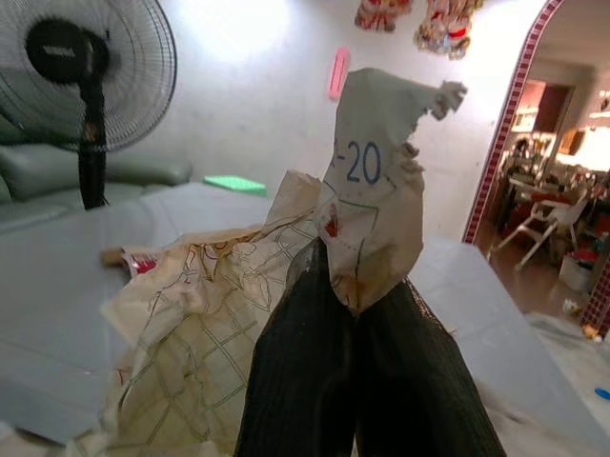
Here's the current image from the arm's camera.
Give the 3D distance separating the surface at (130,91) and the crumpled printed paper wrapper located at (227,319). Roughly is fine.
Answer:
91 centimetres.
What's the length of the vector from the surface at (296,193) to the surface at (244,329)? Roughly is fine.
Answer:
5 centimetres.
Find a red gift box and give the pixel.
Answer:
Not in the image.
